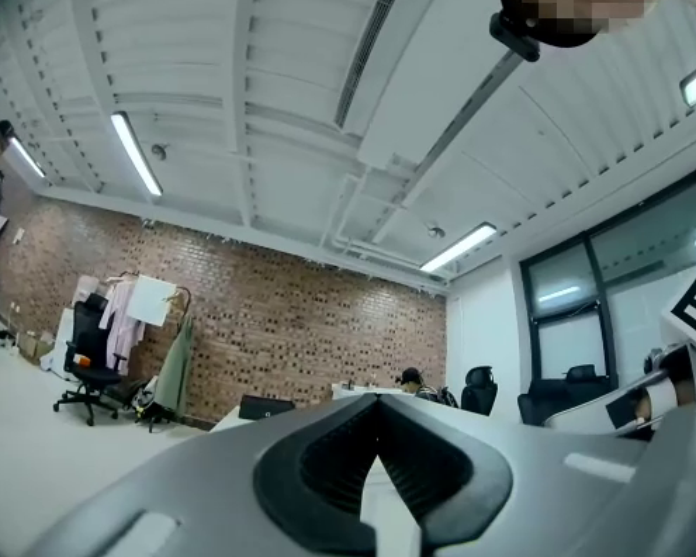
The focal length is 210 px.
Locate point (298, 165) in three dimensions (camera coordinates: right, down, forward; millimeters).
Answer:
(-553, -1238, 2187)

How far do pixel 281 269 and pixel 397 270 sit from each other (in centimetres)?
181.8

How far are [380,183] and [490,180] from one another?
1.180 m

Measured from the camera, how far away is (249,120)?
1701mm

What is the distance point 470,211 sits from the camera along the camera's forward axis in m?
2.282

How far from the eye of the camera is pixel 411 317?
327.9cm

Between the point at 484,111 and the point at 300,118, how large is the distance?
1.520 m

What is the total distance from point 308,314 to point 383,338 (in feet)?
3.734

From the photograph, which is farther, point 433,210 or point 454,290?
point 454,290

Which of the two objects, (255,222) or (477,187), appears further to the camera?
(255,222)

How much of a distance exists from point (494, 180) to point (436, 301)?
2259 mm

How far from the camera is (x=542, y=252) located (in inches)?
87.52

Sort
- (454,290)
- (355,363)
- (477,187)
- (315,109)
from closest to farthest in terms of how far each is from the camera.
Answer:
(315,109) < (477,187) < (355,363) < (454,290)

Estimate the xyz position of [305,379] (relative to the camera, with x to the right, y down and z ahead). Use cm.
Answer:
(-55.9, 127.3, 252.7)

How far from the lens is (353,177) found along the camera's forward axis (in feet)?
5.868

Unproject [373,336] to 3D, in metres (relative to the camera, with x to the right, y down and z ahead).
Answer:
(0.361, 0.849, 2.981)

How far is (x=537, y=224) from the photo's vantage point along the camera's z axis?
6.595 feet

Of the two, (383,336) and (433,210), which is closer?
(433,210)

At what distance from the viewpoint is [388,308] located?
10.548ft

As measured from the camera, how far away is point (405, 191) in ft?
7.059

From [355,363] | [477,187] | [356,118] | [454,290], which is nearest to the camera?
[356,118]

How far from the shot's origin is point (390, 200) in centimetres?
243.3

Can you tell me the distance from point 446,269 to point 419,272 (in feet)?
1.697
